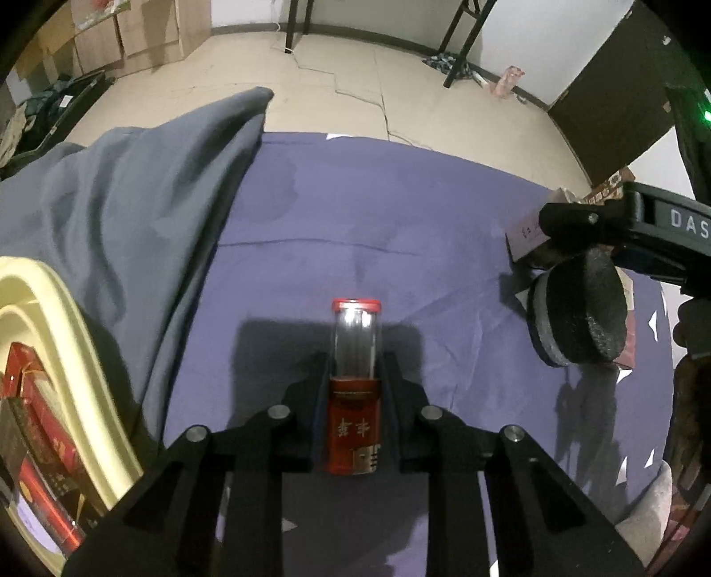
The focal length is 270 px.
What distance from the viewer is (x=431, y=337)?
0.433 feet

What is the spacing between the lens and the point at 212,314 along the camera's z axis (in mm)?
113

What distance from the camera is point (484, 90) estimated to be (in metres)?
1.344

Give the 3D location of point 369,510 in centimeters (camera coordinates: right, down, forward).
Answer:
(1.0, 10.8, 10.6)

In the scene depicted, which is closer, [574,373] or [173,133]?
[173,133]

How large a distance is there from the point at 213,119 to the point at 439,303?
0.156 metres

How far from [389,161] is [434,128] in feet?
3.851

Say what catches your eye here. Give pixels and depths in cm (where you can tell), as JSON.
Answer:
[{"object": "purple cloth", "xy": [400, 230], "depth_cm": 14.1}, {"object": "yellow basin", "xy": [67, 355]}, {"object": "red-capped bottle", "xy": [355, 386], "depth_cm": 10.5}]

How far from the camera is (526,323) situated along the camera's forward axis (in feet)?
0.477

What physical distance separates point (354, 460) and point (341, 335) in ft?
0.179

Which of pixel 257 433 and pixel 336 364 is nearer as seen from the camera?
pixel 257 433

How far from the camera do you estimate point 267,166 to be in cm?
13.4

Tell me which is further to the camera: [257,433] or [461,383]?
[461,383]

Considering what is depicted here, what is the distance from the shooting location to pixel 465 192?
16.1 cm

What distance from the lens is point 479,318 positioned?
0.458 ft

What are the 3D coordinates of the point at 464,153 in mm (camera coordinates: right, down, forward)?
(520, -646, 1020)

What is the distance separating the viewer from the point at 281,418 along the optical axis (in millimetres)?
74

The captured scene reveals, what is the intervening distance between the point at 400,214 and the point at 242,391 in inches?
4.75
